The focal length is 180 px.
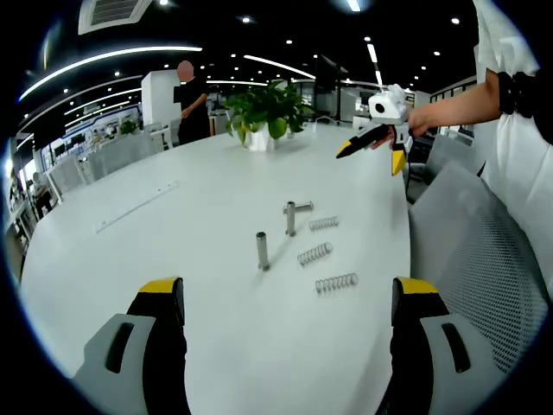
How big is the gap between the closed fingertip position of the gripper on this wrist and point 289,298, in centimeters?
9.5

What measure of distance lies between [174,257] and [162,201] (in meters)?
0.22

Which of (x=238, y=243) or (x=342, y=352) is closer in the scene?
(x=342, y=352)

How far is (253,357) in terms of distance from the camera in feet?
0.42

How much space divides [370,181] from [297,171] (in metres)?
0.22

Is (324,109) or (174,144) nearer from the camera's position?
(174,144)

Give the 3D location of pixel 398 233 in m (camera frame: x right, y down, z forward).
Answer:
(0.213, 0.058, 0.290)

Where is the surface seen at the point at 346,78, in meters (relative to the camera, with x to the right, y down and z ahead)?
(2.148, -4.273, 4.972)

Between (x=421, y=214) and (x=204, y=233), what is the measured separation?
0.43 m

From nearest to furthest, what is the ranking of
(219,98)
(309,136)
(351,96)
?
(309,136)
(351,96)
(219,98)

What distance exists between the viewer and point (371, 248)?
26.3 centimetres

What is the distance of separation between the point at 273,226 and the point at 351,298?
176mm

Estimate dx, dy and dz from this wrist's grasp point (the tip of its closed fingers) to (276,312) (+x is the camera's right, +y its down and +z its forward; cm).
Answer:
(-1.2, 6.4, 6.2)

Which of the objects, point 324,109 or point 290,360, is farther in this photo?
point 324,109

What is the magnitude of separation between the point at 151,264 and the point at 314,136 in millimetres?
1128

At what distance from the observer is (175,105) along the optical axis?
4.44 m

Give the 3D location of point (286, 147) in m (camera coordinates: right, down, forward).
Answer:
(0.010, -0.257, 0.825)

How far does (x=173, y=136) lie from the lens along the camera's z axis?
2.46 metres

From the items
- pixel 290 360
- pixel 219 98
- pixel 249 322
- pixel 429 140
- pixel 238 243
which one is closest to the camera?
pixel 290 360

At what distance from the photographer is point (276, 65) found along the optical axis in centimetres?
483.2

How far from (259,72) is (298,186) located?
22.025 ft

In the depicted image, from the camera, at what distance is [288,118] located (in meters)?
0.71

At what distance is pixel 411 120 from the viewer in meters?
0.29

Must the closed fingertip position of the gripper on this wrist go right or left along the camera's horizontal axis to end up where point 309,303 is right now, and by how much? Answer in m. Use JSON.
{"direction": "right", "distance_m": 0.026}

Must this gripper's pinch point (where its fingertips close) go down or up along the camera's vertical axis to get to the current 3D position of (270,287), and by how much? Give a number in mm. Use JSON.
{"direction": "down", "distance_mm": 46}

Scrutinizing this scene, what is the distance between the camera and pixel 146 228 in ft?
0.95

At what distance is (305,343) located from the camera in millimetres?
144
